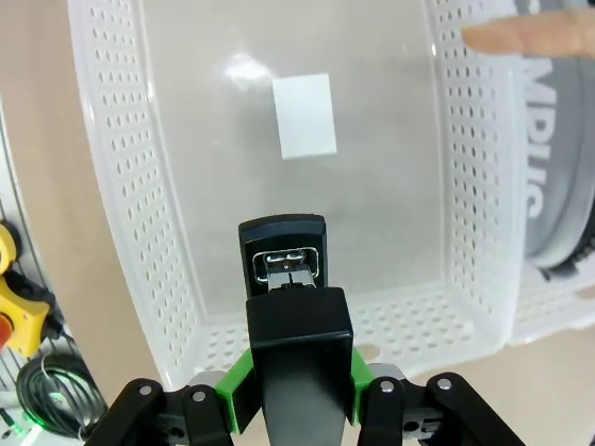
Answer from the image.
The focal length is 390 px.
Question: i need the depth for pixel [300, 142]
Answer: 9.6 in

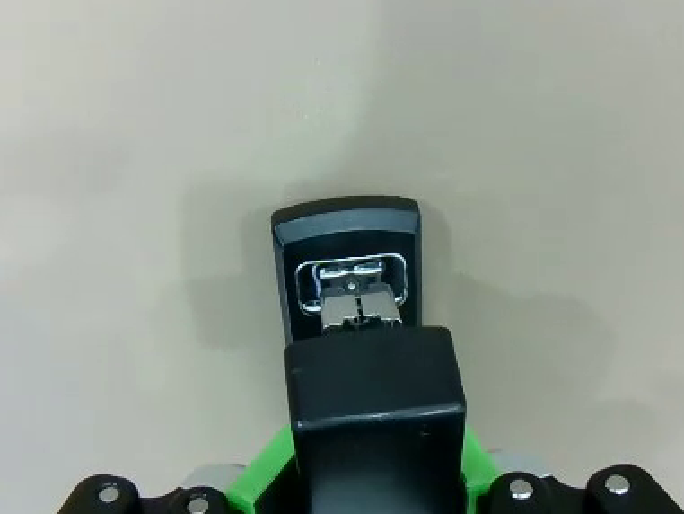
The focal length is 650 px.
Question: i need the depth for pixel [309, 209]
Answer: 5.5 in

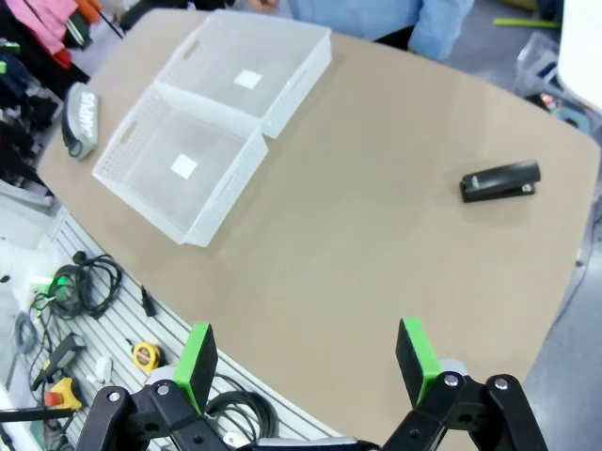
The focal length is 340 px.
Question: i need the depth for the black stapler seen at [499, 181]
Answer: 15.7 in

